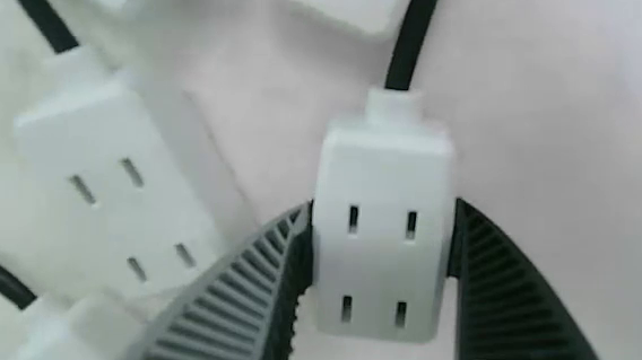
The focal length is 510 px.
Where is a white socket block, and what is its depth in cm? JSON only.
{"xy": [383, 172], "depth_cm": 10.0}
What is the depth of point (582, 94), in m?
0.116
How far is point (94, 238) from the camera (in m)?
0.111
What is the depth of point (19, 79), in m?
0.121
